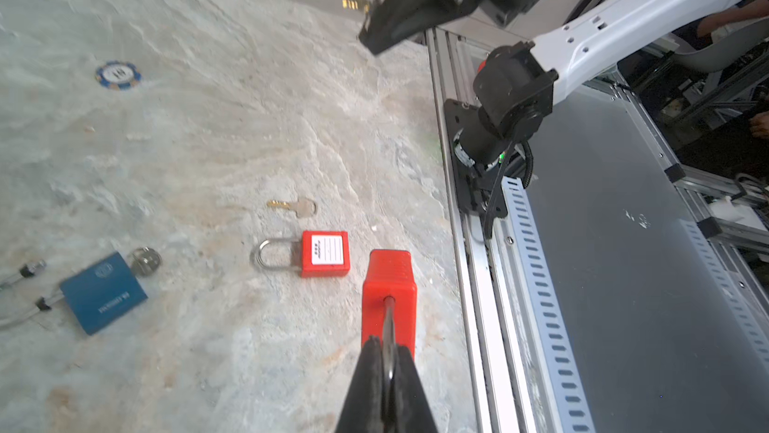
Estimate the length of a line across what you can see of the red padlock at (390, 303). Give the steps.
Physical size ≈ 2.1 cm
Edge pixels: (362, 302), (417, 304)
Size in pixels = √((417 − 362)² + (304 − 302)²) = 55 px
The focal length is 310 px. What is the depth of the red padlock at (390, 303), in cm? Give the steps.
Distance from the camera = focal length × physical size / size in pixels = 310 × 2.1 / 55 = 11.8 cm
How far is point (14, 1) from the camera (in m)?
0.363
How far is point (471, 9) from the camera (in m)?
0.206
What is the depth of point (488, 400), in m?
0.299
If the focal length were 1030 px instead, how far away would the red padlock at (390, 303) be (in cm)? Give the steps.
Distance from the camera = focal length × physical size / size in pixels = 1030 × 2.1 / 55 = 39.3 cm
